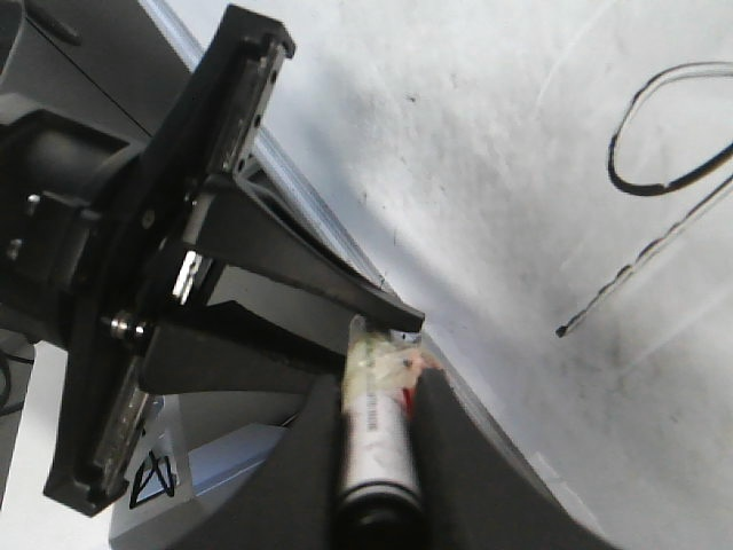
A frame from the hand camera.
Input: Compute the depth of pixel (332, 511) in camera coordinates. Report lengths in millimetres. No need to be exact.
Output: 81 mm
Input: Please tell me the depth of pixel (703, 159) as seen from the camera. Report lengths in millimetres. No need to be exact.
Output: 163 mm
Input: Quick one: depth of pixel (300, 126) (millimetres)? No need to be exact.
Output: 303 mm
Input: Distance of pixel (402, 321) from the lens (millimetres)? No need to be exact.
Output: 159 mm
